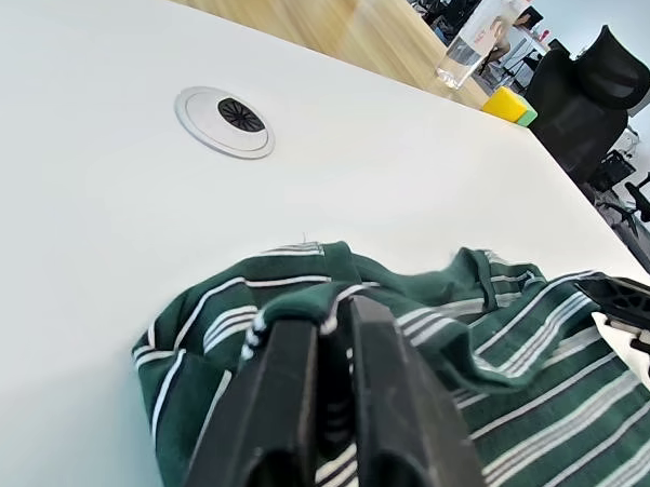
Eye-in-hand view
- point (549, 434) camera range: 0.173 metres
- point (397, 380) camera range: 0.058 metres
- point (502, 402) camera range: 0.172 metres
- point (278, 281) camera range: 0.141 metres
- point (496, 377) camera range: 0.179 metres
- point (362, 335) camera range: 0.069 metres
